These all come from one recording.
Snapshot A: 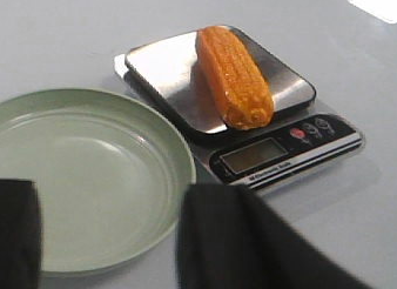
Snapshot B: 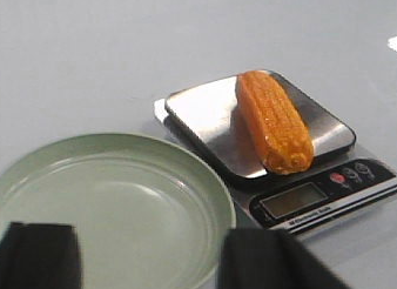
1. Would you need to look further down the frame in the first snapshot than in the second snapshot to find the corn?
no
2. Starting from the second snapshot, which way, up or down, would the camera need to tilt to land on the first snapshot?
down
